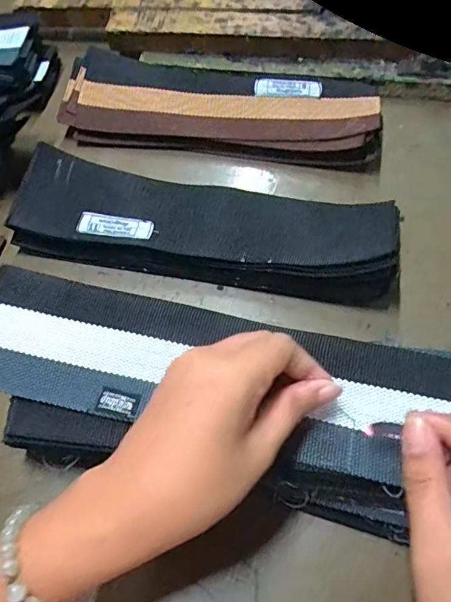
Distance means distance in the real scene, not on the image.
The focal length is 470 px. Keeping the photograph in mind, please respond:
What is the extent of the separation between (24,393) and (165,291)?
13.6cm

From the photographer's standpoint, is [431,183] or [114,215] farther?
[431,183]

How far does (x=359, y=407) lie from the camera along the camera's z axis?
0.864 ft

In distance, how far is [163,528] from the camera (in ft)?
0.662

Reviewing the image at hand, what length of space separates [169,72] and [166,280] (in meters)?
0.237

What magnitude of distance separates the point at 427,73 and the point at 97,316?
388 millimetres

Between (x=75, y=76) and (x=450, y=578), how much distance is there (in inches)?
19.04

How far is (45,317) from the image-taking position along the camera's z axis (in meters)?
0.289

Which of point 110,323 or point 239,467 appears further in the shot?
point 110,323

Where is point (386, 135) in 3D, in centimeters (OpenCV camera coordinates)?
(15.0, -15.5, 43.9)

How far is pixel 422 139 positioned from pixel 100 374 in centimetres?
35.9

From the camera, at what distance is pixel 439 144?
0.436 m

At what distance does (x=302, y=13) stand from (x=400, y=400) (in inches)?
15.88

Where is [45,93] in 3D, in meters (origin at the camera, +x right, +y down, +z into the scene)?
(-0.185, -0.213, 0.483)

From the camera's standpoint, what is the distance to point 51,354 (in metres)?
0.290

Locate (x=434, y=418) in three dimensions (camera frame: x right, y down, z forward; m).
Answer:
(0.099, 0.056, 0.223)

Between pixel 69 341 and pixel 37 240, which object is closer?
pixel 69 341

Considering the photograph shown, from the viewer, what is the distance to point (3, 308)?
0.285 meters

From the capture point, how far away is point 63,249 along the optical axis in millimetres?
377

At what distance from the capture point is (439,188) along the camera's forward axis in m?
0.416

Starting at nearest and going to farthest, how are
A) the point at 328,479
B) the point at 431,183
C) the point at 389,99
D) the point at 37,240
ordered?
the point at 328,479 → the point at 37,240 → the point at 431,183 → the point at 389,99

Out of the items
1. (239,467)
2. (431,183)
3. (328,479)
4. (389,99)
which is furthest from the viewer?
(389,99)

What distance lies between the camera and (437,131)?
17.46 inches
